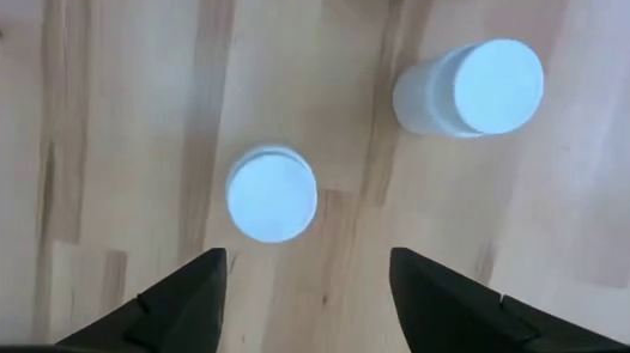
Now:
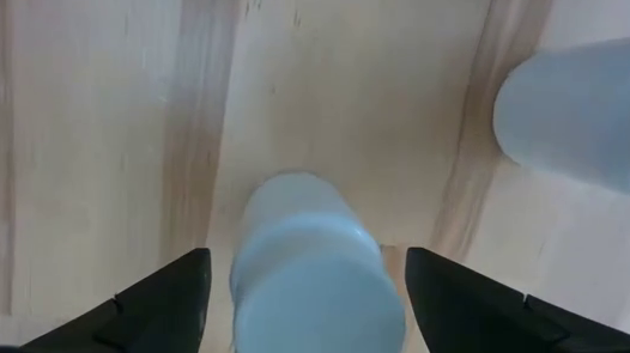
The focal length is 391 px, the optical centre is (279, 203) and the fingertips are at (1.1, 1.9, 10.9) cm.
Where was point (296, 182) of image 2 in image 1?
[269, 146]
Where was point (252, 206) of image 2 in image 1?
[239, 163]
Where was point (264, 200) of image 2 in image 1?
[247, 158]
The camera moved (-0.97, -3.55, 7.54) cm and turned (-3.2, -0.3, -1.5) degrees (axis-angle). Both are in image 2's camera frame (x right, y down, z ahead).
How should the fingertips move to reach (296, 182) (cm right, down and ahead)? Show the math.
Match in image 1: (269, 146)
Lens distortion: small
With the camera's turn undone = (269, 146) rotated by (3.2, 0.3, 1.5) degrees = (273, 123)
Parallax in y = 123 - 182 = -59 px
Pixels from centre = 123 - 203 = -80 px
Depth = (focal length · move down - pixels from centre · move ahead) / parallax = (391 · (-3.55) - (-80) · 7.54) / (-59) = (-1388.05 - (-603.2)) / (-59) = -784.85 / (-59) = 13.3 cm
Right of the camera = (x - centre x) · depth / focal length = (296 - 279) · 13.3 / 391 = 0.6 cm
Down from the camera = (y - centre y) · depth / focal length = (182 - 203) · 13.3 / 391 = -0.7 cm
From the fingertips = (right, down, depth) - fingertips = (0.6, -0.7, 13.3) - (1.1, 1.9, 10.9) = (-0.5, -2.6, 2.4) cm
If I closed now, would that point be between the fingertips? no
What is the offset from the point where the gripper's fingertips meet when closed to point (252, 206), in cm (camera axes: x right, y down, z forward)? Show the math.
Match in image 1: (239, 163)
Lens distortion: small
With the camera's turn undone = (239, 163) rotated by (3.2, 0.3, 1.5) degrees = (242, 140)
Parallax in y = 140 - 206 = -66 px
Pixels from centre = 140 - 203 = -63 px
Depth = (focal length · move down - pixels from centre · move ahead) / parallax = (391 · (-3.55) - (-63) · 7.54) / (-66) = (-1388.05 - (-475.02)) / (-66) = -913.03 / (-66) = 13.8 cm
Right of the camera = (x - centre x) · depth / focal length = (252 - 279) · 13.8 / 391 = -1.0 cm
Down from the camera = (y - centre y) · depth / focal length = (206 - 203) · 13.8 / 391 = 0.1 cm
From the fingertips = (right, down, depth) - fingertips = (-1.0, 0.1, 13.8) - (1.1, 1.9, 10.9) = (-2.1, -1.8, 2.9) cm
If I closed now, would that point be between the fingertips? no
